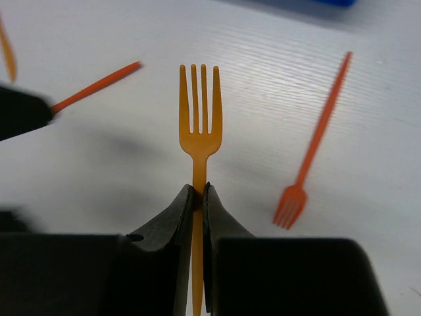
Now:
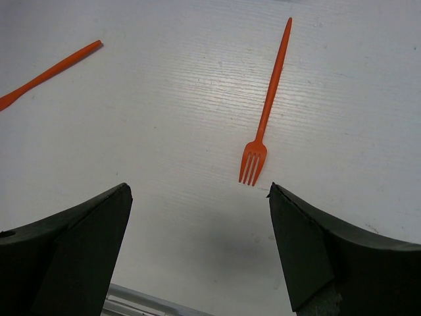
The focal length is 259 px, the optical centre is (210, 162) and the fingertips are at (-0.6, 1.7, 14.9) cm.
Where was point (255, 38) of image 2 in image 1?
[307, 71]
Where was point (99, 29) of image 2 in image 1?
[138, 48]
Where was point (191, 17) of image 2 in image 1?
[237, 43]
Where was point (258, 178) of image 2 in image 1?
[293, 223]
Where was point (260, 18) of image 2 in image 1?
[315, 48]
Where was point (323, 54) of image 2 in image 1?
[383, 96]
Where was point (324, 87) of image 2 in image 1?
[380, 132]
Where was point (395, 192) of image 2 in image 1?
out of view
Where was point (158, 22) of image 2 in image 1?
[201, 45]
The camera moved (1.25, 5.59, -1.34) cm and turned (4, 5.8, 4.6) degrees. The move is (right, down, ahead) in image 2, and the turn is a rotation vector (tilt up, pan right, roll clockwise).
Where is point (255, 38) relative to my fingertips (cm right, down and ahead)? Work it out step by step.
Same point in image 1: (307, 71)
Lens distortion: small
Corrected for the turn = (307, 71) rotated by (-4, -5.8, -4.6) degrees = (270, 87)
Shift in y = 87 − 38 = 49 px
Pixels from centre = 87 − 162 = -75 px
Depth = (focal length × move down − pixels from centre × move ahead) / shift = (259 × 5.59 − (-75) × (-1.34)) / 49 = (1447.81 − 100.5) / 49 = 1347.31 / 49 = 27.5 cm
Right of the camera = (x − centre x) × depth / focal length = (255 − 210) × 27.5 / 259 = 4.8 cm
Down from the camera = (y − centre y) × depth / focal length = (38 − 162) × 27.5 / 259 = -13.2 cm
Offset = (right, down, depth) − fingertips = (4.8, -13.2, 27.5) − (-0.6, 1.7, 14.9) = (5.4, -14.9, 12.6) cm
Is that point where the fingertips would close? no
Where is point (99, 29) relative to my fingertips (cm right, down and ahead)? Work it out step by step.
Same point in image 1: (138, 48)
Lens distortion: small
Corrected for the turn = (138, 48) rotated by (-4, -5.8, -4.6) degrees = (103, 73)
Shift in y = 73 − 29 = 44 px
Pixels from centre = 73 − 162 = -89 px
Depth = (focal length × move down − pixels from centre × move ahead) / shift = (259 × 5.59 − (-89) × (-1.34)) / 44 = (1447.81 − 119.26) / 44 = 1328.55 / 44 = 30.2 cm
Right of the camera ≈ -13.2 cm
Down from the camera ≈ -15.7 cm
Offset = (right, down, depth) − fingertips = (-13.2, -15.7, 30.2) − (-0.6, 1.7, 14.9) = (-12.6, -17.4, 15.3) cm
Is that point where the fingertips would close? no
